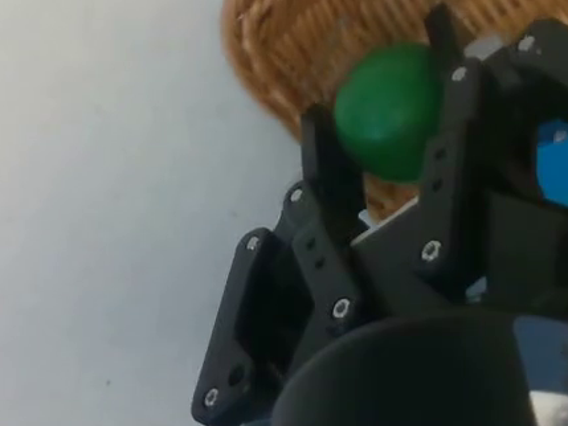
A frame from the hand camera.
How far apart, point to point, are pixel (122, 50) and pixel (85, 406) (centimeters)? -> About 27.1 cm apart.
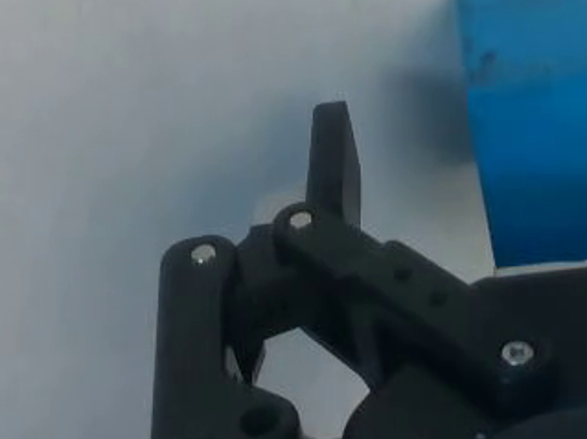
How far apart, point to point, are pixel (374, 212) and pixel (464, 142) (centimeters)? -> About 3.2 cm apart.
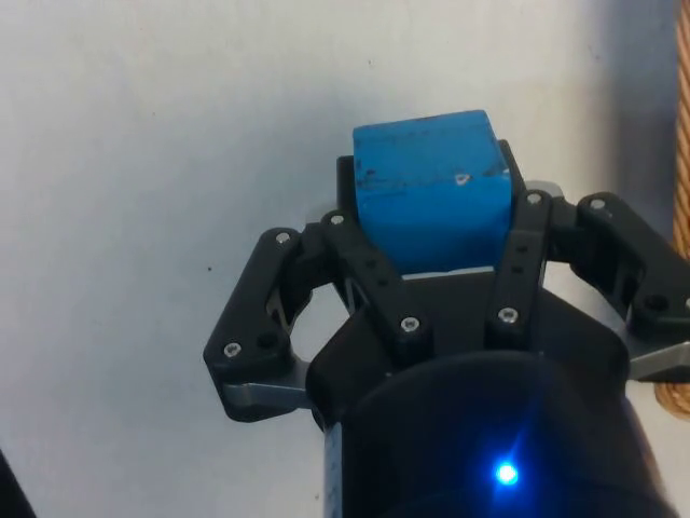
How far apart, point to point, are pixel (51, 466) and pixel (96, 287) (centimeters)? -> About 18.0 cm apart.
